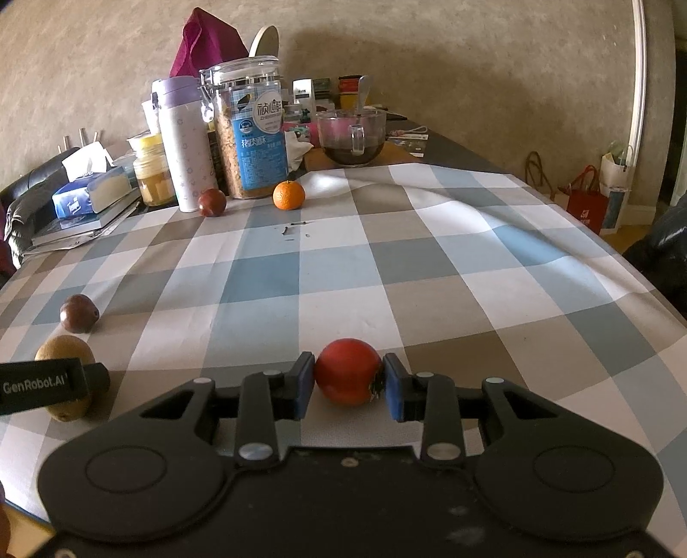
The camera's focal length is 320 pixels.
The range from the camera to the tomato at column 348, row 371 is 13.0 cm.
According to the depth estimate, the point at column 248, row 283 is 25.3 cm from the camera.
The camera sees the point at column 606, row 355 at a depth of 16.3 cm.
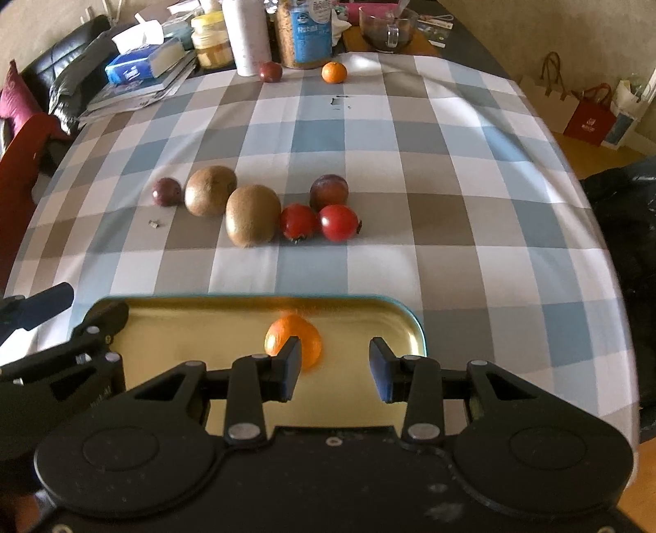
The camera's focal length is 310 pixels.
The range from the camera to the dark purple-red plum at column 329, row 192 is 27.4 cm.
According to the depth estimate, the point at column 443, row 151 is 33.7 cm from the camera.
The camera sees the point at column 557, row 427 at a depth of 4.8 cm.
